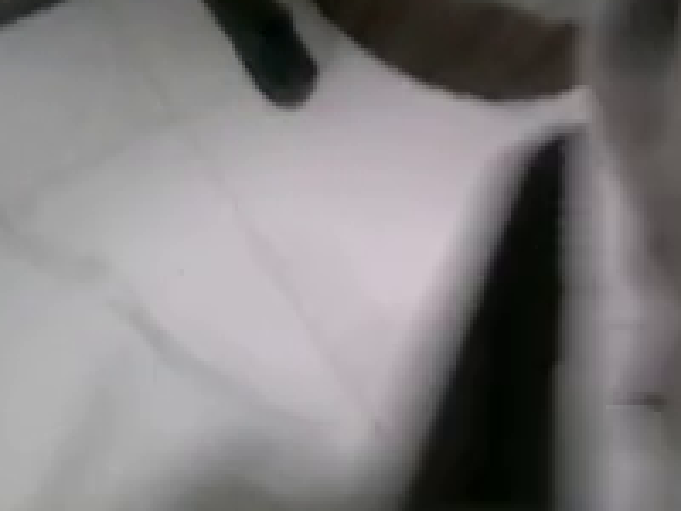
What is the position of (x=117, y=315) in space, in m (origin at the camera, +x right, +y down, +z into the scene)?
(-0.138, 0.037, 0.759)

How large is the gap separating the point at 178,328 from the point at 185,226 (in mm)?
69

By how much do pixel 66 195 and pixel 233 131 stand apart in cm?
11.8

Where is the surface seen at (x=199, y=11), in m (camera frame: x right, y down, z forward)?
(-0.096, -0.174, 0.811)

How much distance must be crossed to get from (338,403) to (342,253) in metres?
0.106

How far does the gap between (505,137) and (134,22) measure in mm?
283

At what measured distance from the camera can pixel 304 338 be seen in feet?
2.586

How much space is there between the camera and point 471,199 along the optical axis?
84.1 centimetres

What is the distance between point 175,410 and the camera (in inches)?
29.77

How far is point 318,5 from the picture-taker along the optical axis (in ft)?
2.683

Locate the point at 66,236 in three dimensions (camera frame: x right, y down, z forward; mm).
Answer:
(-170, -14, 760)

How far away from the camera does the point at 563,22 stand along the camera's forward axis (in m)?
0.704

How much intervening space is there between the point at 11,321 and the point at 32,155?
0.357ft

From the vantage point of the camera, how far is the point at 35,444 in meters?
0.731

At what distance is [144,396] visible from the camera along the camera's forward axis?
2.469 feet

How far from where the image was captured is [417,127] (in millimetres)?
842

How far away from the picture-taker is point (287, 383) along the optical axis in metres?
0.778
